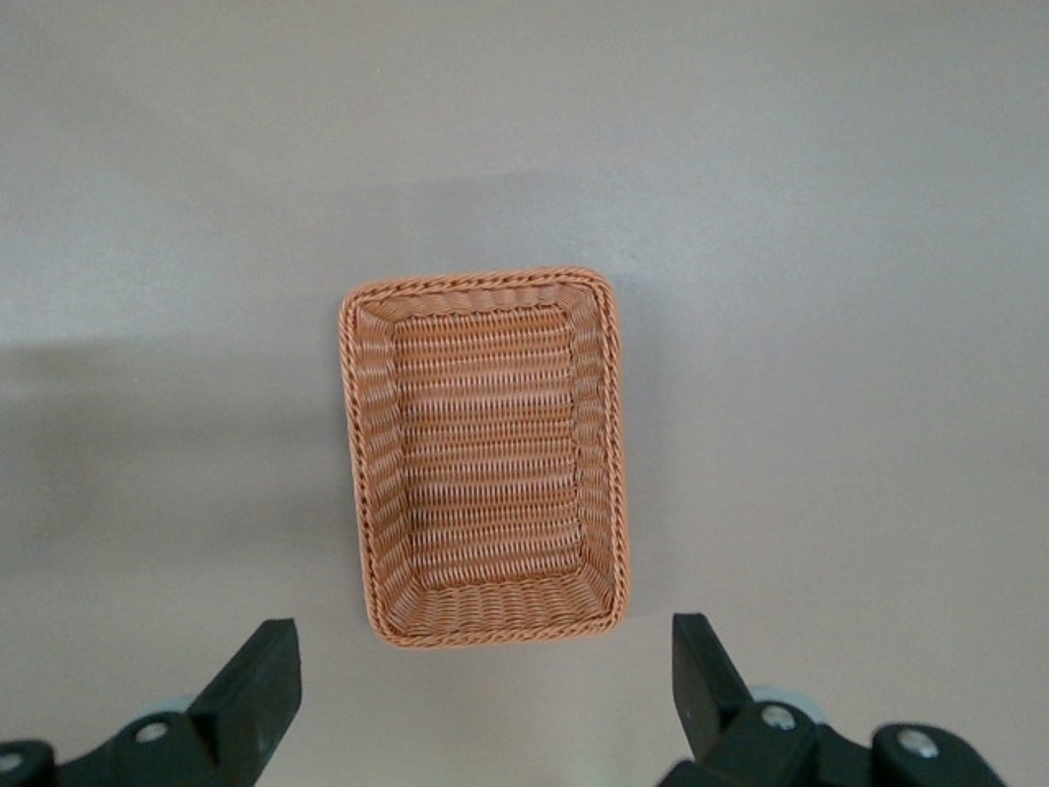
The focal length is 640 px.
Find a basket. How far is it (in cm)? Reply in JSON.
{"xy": [482, 377], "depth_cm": 61.8}
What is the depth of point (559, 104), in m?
0.589
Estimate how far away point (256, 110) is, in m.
0.589
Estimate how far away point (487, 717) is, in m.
0.665
